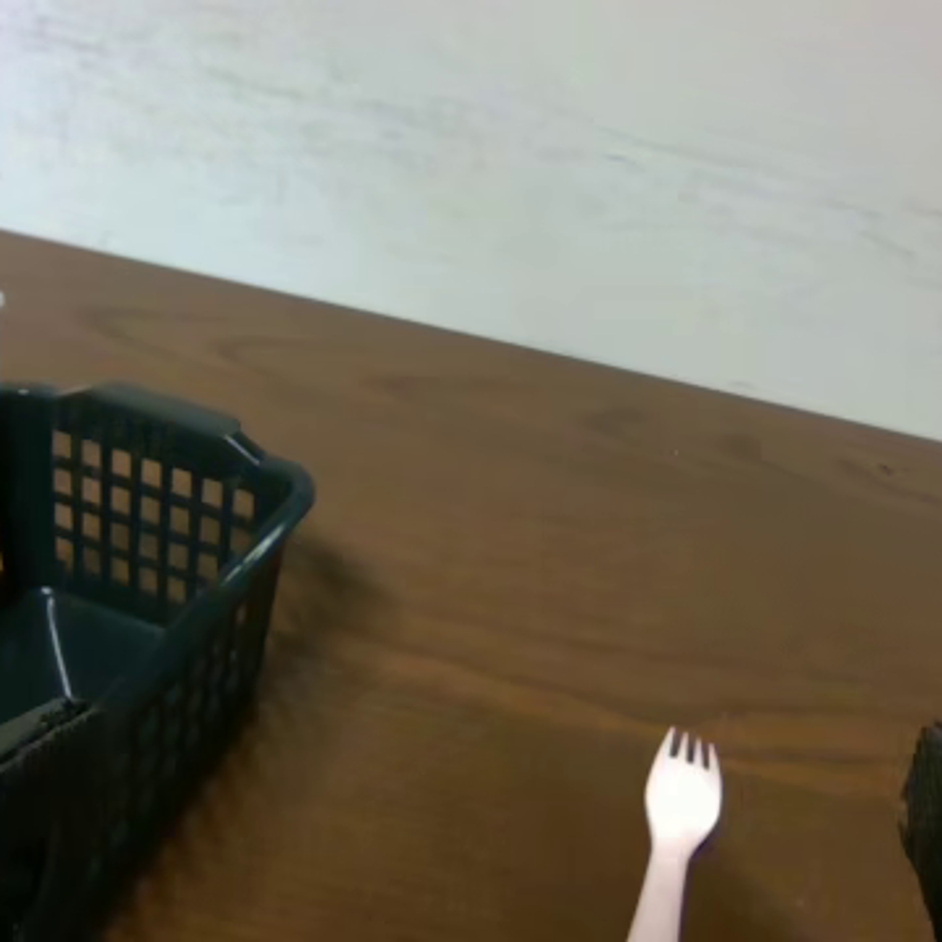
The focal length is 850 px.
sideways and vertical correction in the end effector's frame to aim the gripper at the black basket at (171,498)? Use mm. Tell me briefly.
The gripper should go 118 mm left and 63 mm down.
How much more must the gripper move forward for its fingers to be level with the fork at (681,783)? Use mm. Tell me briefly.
The fork at (681,783) is 156 mm ahead.
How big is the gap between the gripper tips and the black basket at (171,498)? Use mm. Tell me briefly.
236 mm, roughly.
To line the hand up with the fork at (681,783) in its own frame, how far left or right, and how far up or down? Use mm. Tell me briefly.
Move the gripper 63 mm right and 156 mm down.
